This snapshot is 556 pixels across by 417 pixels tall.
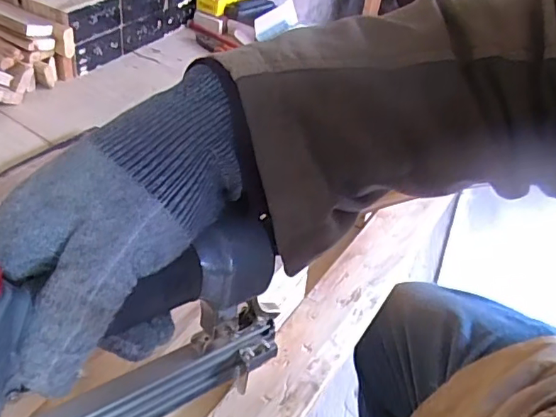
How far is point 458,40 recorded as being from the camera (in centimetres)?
28.5

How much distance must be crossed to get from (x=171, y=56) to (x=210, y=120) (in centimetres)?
77.6

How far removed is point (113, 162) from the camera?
0.700 ft

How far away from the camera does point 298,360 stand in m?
0.499

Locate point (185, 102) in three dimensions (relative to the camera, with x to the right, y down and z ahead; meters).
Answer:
(-0.042, -0.048, 0.232)

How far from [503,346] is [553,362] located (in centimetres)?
9.7

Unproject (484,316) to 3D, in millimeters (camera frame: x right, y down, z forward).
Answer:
(245, 127, 670)

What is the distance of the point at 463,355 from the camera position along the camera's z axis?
628 millimetres

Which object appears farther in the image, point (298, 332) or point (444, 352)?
point (444, 352)

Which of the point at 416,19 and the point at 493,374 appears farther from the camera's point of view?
the point at 493,374

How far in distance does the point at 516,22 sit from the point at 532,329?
1.481ft

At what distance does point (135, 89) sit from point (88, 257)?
0.716 meters

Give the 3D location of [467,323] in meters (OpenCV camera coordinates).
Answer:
(0.223, 0.134, 0.663)

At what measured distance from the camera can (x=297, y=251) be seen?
11.35 inches

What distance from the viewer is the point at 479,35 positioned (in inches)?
11.29

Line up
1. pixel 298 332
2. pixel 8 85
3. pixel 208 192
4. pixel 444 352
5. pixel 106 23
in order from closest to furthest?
pixel 208 192 < pixel 298 332 < pixel 444 352 < pixel 8 85 < pixel 106 23

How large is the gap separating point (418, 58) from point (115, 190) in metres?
0.167

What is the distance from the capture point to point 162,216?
21.3cm

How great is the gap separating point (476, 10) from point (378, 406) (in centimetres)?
59.1

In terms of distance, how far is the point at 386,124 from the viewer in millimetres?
272

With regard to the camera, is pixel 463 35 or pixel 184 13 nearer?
pixel 463 35

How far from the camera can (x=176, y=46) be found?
976 mm

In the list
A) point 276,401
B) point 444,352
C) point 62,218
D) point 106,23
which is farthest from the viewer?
point 106,23
